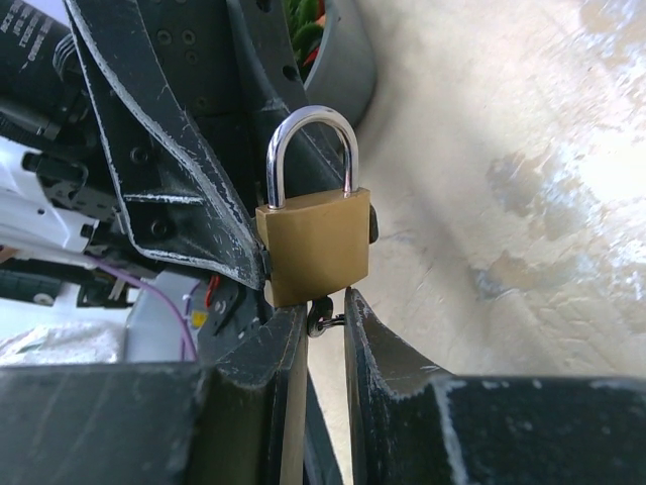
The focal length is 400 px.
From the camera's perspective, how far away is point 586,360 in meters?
0.146

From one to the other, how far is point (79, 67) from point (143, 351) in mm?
599

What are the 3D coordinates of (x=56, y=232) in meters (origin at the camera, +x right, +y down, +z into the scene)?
(-0.257, -0.015, 0.367)

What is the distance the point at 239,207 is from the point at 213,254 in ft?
0.089

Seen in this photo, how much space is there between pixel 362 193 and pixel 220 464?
0.095 meters

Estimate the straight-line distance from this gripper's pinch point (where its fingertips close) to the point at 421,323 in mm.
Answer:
86

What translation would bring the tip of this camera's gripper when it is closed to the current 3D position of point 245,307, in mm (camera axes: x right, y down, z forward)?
(-84, 41, 247)

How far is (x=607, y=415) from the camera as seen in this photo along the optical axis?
0.031 meters

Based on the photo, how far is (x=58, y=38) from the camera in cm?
19.5

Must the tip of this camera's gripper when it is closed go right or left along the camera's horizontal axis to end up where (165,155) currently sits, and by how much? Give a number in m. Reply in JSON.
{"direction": "left", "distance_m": 0.061}

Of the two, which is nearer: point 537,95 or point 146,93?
point 146,93

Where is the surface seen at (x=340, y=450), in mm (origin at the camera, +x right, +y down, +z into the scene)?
(6, 121, 238)

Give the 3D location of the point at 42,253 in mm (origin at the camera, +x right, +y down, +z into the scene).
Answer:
(-286, 4, 390)

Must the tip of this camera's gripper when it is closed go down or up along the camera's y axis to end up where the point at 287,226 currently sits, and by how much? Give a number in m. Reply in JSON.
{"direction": "up", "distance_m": 0.024}

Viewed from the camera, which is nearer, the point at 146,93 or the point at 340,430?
the point at 146,93

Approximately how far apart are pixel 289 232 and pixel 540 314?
11.6 cm

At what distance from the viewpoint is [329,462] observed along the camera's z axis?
243 mm

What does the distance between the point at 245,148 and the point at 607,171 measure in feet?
0.505

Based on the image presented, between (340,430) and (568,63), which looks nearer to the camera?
(568,63)

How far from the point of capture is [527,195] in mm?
184

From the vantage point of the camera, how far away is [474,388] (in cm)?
3.3

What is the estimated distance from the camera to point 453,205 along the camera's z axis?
0.720 feet

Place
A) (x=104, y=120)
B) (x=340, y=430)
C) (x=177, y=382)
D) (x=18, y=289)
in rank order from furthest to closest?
1. (x=18, y=289)
2. (x=340, y=430)
3. (x=104, y=120)
4. (x=177, y=382)

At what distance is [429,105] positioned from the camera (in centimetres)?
25.9

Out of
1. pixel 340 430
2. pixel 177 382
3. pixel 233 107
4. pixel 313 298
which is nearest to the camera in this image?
pixel 177 382

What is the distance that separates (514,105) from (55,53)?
232mm

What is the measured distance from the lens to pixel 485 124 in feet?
0.710
